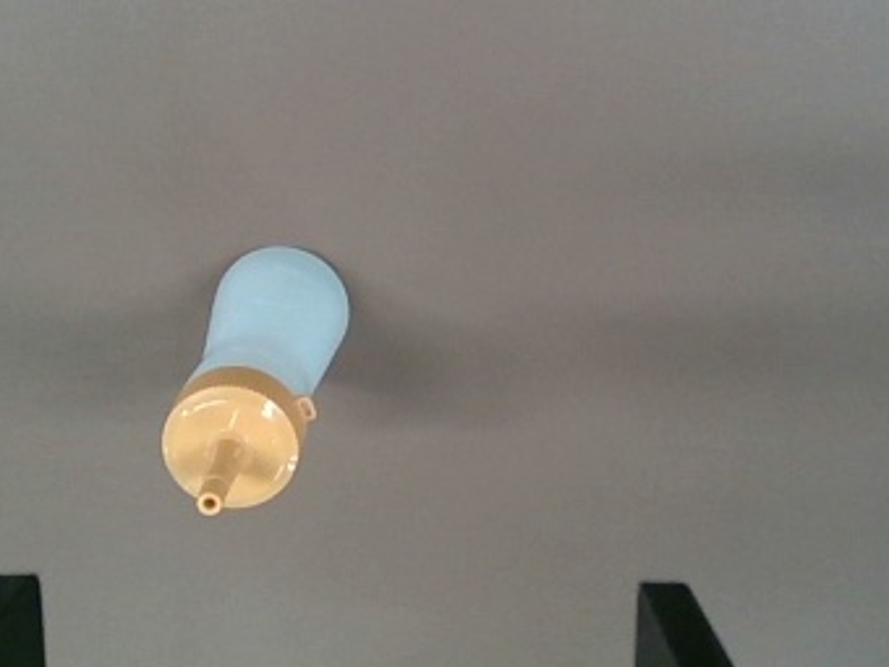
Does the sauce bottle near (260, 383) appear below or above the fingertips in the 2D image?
Above.
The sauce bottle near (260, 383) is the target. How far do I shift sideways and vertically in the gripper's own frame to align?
Left by 4.7 cm; down by 2.5 cm.
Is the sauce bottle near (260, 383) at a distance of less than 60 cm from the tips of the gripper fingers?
Yes.
